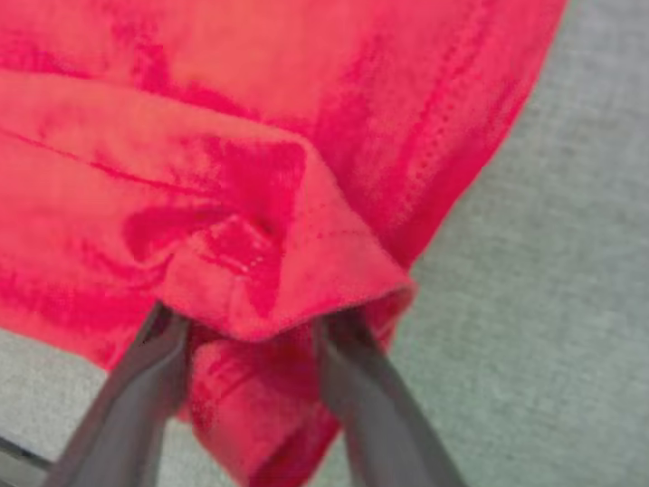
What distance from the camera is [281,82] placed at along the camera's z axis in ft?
0.354

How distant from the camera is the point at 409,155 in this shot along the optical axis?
0.109 m

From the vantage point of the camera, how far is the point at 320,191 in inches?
3.82

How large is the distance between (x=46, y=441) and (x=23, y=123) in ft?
0.315

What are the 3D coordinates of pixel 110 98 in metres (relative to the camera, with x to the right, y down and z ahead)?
(-0.053, -0.037, 0.105)

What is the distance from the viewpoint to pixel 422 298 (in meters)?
0.108

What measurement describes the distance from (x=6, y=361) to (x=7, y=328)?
12 millimetres

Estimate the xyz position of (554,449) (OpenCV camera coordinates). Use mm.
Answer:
(53, 48, 110)

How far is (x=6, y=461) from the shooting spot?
289 millimetres

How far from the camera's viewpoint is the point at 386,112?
0.355ft

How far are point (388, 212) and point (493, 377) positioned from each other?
0.045 meters

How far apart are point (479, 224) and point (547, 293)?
0.021 meters

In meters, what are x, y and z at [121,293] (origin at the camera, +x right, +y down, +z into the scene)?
(-0.054, 0.013, 0.112)

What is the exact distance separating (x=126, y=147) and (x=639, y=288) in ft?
0.400

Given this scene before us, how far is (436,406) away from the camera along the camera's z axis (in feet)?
0.362

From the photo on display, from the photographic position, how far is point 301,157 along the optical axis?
10.1cm

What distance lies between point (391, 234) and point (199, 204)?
0.155 feet

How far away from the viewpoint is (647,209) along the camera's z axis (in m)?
0.105
